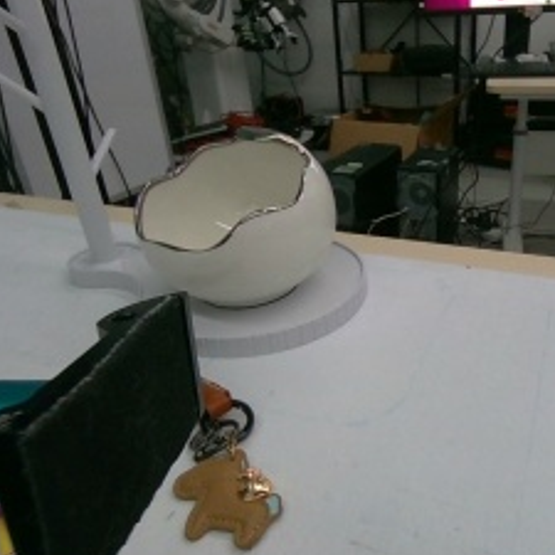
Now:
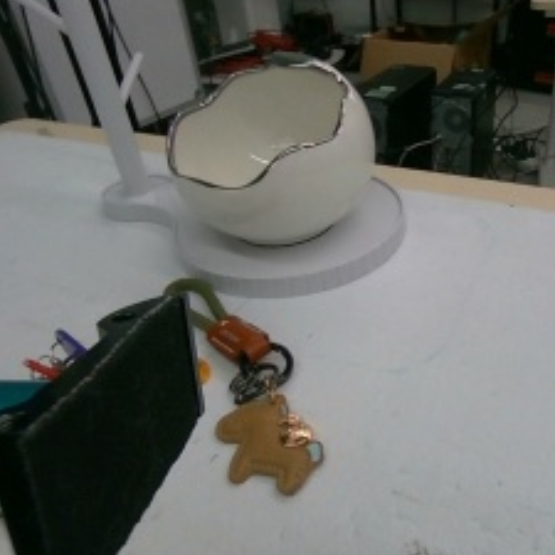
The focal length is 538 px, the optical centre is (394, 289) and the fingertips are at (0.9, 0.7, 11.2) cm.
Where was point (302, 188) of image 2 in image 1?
[265, 250]
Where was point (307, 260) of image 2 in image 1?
[269, 320]
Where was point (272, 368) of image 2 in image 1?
[233, 425]
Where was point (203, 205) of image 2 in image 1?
[169, 269]
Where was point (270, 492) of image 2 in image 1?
[226, 547]
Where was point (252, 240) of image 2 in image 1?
[216, 302]
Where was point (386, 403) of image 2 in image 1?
[345, 455]
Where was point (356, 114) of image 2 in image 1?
[317, 182]
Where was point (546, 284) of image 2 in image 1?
[501, 338]
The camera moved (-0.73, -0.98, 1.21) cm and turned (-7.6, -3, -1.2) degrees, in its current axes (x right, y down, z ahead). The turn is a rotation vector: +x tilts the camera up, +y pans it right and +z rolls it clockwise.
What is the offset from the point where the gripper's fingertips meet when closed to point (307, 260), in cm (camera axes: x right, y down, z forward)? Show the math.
Match in image 1: (269, 320)
Lens distortion: small
Corrected for the turn = (269, 320) rotated by (7.6, 3, 1.2) degrees = (298, 246)
Parallax in y = 246 − 260 = -14 px
Pixels from centre = 246 − 289 = -43 px
Depth = (focal length × move down − pixels from centre × move ahead) ÷ parallax = (538 × (-0.98) − (-43) × 1.21) ÷ (-14) = (-527.24 − (-52.03)) ÷ (-14) = -475.21 ÷ (-14) = 33.9 cm
Right of the camera = (x − centre x) × depth ÷ focal length = (307 − 394) × 33.9 ÷ 538 = -5.5 cm
Down from the camera = (y − centre y) × depth ÷ focal length = (260 − 289) × 33.9 ÷ 538 = -1.8 cm
From the fingertips = (right, down, depth) − fingertips = (-5.5, -1.8, 33.9) − (0.9, 0.7, 11.2) = (-6.4, -2.5, 22.7) cm
Between the fingers? no
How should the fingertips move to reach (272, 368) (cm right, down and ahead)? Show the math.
Match in image 1: (233, 425)
Lens distortion: small
Corrected for the turn = (233, 425) rotated by (7.6, 3, 1.2) degrees = (265, 347)
Parallax in y = 347 − 368 = -21 px
Pixels from centre = 347 − 289 = 58 px
Depth = (focal length × move down − pixels from centre × move ahead) ÷ parallax = (538 × (-0.98) − 58 × 1.21) ÷ (-21) = (-527.24 − 70.18) ÷ (-21) = -597.42 ÷ (-21) = 28.4 cm
Right of the camera = (x − centre x) × depth ÷ focal length = (272 − 394) × 28.4 ÷ 538 = -6.4 cm
Down from the camera = (y − centre y) × depth ÷ focal length = (368 − 289) × 28.4 ÷ 538 = 4.2 cm
From the fingertips = (right, down, depth) − fingertips = (-6.4, 4.2, 28.4) − (0.9, 0.7, 11.2) = (-7.3, 3.5, 17.2) cm
Between the fingers? no
